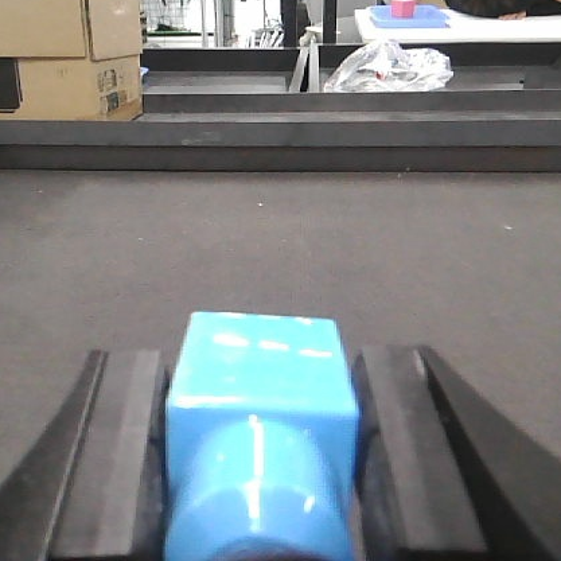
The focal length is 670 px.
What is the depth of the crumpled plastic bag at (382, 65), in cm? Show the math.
Real size ≈ 25.0 cm
Edges: (341, 65), (451, 65)
Size in pixels = 451 - 341 = 110 px
Depth = focal length * real size / size in pixels = 670 * 25.0 / 110 = 152.3 cm
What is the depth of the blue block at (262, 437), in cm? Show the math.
Real size ≈ 2.7 cm
Edges: (164, 436), (358, 438)
Size in pixels = sqrt((358 - 164)^2 + (438 - 436)^2) = 194 px
Depth = focal length * real size / size in pixels = 670 * 2.7 / 194 = 9.3 cm
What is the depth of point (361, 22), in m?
2.073
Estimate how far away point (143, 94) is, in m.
1.193
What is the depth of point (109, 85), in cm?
100.9
